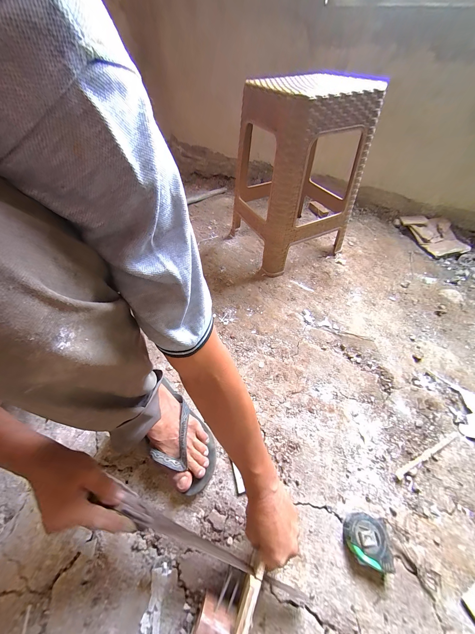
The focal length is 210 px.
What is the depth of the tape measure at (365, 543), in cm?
38.3
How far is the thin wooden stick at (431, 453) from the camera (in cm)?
48.0
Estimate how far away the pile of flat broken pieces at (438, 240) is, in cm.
99.0
